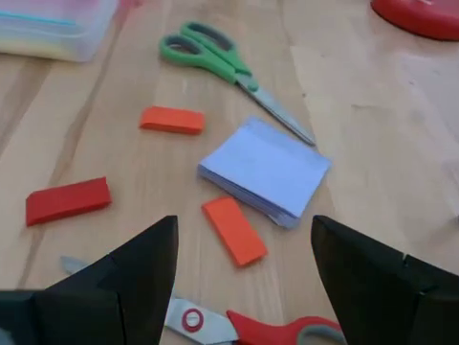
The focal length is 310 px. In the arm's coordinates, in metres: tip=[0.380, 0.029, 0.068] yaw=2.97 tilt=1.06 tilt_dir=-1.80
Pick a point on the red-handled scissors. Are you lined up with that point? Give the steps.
Red-handled scissors: at (236, 324)
Where the gripper would land if lowered straight down: (218, 301)
Error right in the picture ≈ 0.008 m
Error up in the picture ≈ -0.013 m
Picture right, in the arm's axes = (cos(yaw), sin(yaw)) = (cos(2.97), sin(2.97)) = (-0.985, 0.171)
Picture up, in the arm's axes = (-sin(yaw), cos(yaw)) = (-0.171, -0.985)
Move = error right × picture right + error up × picture up = 0.008 × (-0.985, 0.171) + (-0.013) × (-0.171, -0.985) = (-0.006, 0.014) m
New position = tip + move = (0.380, 0.029) + (-0.006, 0.014) = (0.374, 0.043) m
Distance to move = √((-0.006)² + 0.014²) = 0.015 m
Lined up (within 0.02 m)? 0.015 < 0.02, so yes
